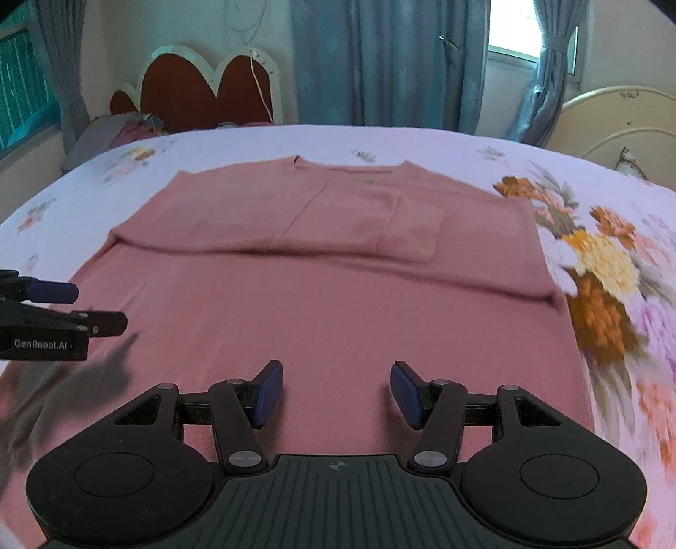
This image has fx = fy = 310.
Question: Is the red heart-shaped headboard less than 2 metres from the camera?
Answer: yes

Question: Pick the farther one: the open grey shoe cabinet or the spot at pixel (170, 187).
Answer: I don't see any open grey shoe cabinet in this image.

